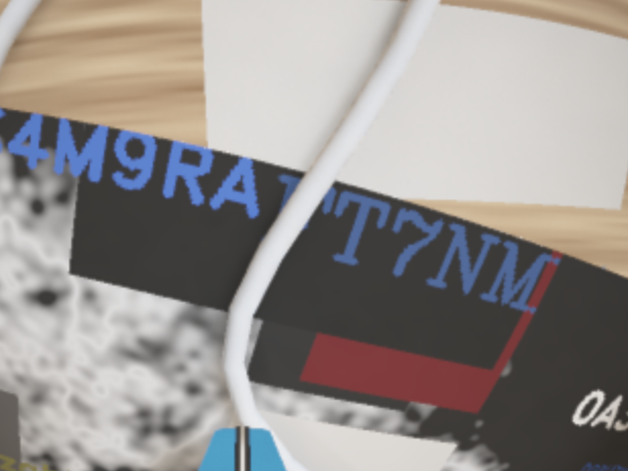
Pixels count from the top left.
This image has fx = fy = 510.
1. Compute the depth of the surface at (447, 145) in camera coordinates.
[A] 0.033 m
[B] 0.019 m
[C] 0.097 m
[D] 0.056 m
[C] 0.097 m
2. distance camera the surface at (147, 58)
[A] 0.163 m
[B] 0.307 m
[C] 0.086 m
[C] 0.086 m
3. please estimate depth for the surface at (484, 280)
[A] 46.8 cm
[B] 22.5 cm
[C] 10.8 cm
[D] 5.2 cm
[C] 10.8 cm
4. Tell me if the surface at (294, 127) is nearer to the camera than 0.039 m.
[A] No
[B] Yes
[A] No
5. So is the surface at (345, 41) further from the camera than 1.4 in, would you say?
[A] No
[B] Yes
[B] Yes
